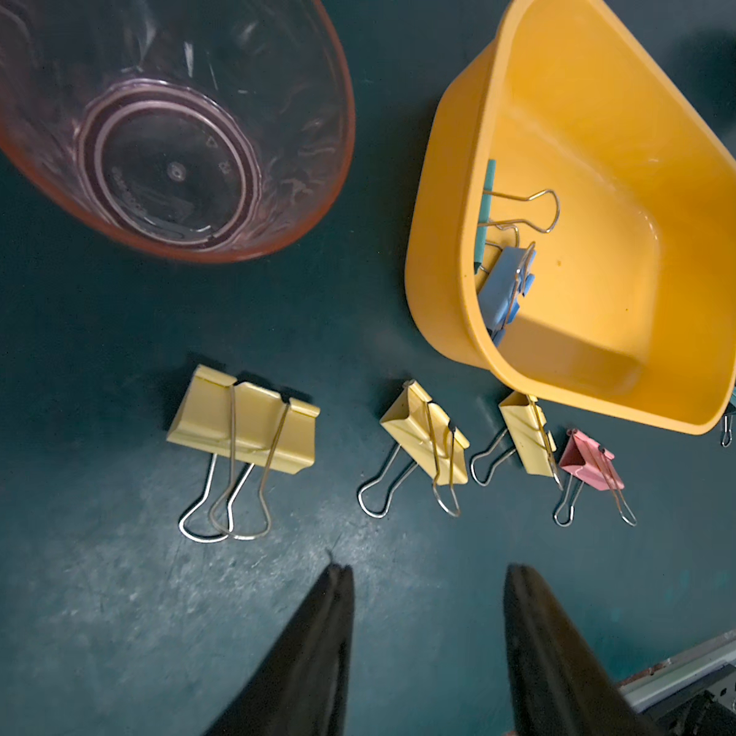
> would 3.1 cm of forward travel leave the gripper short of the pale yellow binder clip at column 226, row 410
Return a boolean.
true
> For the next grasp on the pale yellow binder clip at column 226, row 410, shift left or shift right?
Left, no doubt.
